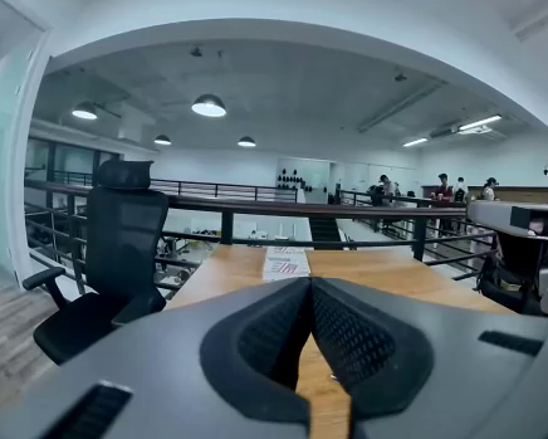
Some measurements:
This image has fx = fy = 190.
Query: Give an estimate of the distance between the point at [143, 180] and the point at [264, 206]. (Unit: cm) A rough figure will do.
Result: approximately 66 centimetres
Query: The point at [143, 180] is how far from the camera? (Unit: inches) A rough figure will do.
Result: approximately 36 inches
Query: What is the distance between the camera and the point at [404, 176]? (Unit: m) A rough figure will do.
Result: approximately 5.30 metres
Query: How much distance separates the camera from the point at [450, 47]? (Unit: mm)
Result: approximately 789 millimetres
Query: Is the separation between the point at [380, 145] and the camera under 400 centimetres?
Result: nope
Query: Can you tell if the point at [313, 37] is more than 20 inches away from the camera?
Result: yep
